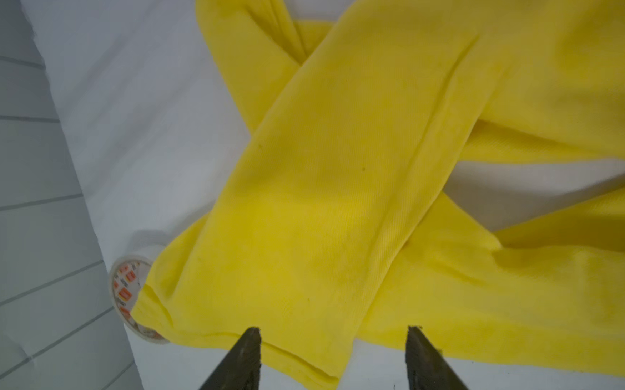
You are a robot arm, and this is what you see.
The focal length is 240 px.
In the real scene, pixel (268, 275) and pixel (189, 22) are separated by 18.3 cm, point to point.
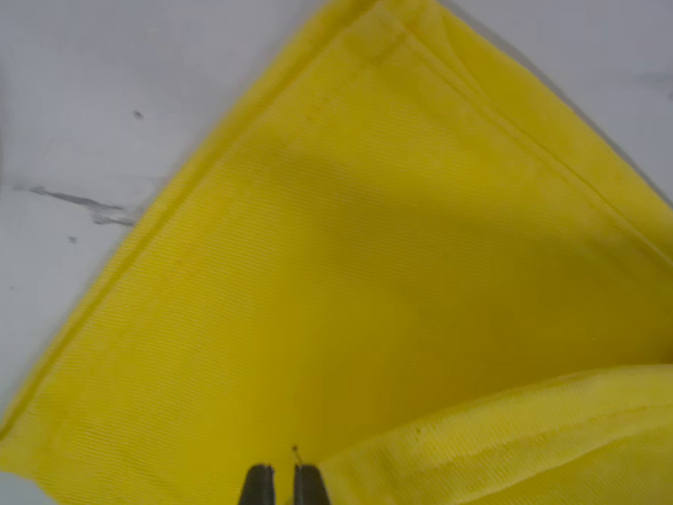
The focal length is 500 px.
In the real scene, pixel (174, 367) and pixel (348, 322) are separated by 6.3 cm, point to point.
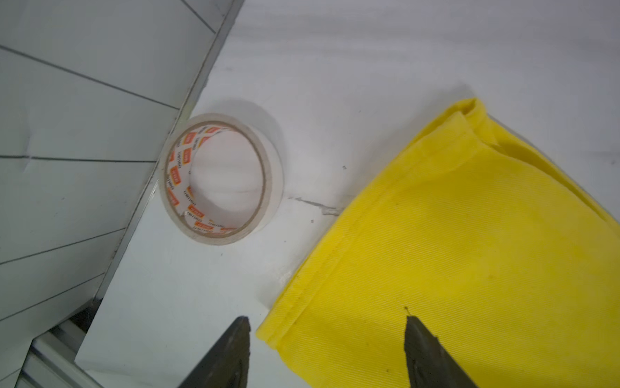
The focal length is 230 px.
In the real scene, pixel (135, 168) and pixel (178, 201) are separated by 6.8 cm, point to point.
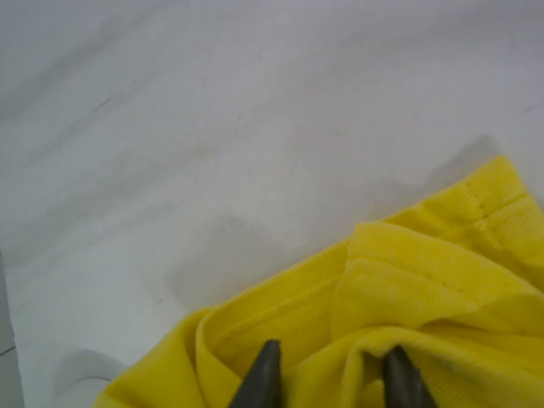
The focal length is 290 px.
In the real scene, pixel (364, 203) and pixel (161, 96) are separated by 9.1 cm, point to point.
